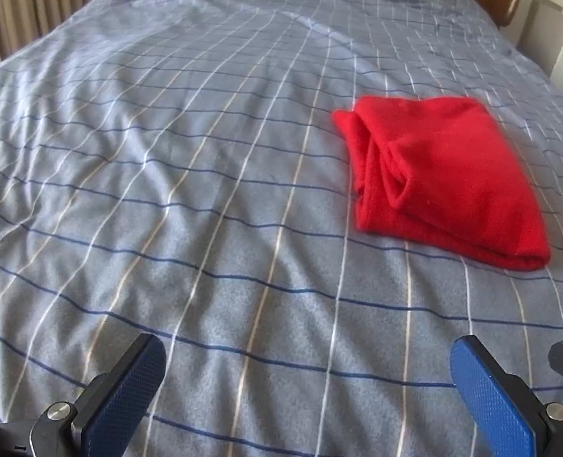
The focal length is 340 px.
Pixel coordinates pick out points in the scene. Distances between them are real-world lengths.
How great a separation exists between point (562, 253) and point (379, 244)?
206 millimetres

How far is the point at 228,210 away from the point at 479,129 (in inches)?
11.57

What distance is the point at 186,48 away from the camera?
514 millimetres

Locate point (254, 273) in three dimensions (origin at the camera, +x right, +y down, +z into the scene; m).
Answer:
(-0.019, 0.030, 0.232)

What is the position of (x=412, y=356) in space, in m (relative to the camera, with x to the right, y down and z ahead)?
(0.082, 0.081, 0.195)

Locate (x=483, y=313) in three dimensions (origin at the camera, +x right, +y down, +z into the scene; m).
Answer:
(0.146, 0.062, 0.214)

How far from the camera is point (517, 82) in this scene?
0.623 metres

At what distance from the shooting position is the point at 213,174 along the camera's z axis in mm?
299

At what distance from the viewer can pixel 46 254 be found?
0.750 feet

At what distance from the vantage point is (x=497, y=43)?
33.69 inches

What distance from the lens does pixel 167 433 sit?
0.161 meters

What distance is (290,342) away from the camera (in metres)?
0.200

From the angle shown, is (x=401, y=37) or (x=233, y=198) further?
(x=401, y=37)

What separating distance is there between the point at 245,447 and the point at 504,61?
1056 millimetres

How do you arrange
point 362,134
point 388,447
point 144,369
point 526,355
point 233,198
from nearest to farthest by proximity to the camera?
point 144,369, point 388,447, point 526,355, point 233,198, point 362,134

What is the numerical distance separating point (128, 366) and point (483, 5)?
2009mm

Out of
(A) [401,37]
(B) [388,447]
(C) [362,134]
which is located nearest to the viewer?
(B) [388,447]

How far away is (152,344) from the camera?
9.6 centimetres

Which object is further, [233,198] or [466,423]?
[233,198]

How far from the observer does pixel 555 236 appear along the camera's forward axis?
27.8cm

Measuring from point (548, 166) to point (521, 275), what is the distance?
249 millimetres

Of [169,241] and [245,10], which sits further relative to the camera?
[245,10]

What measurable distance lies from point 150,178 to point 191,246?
92 millimetres
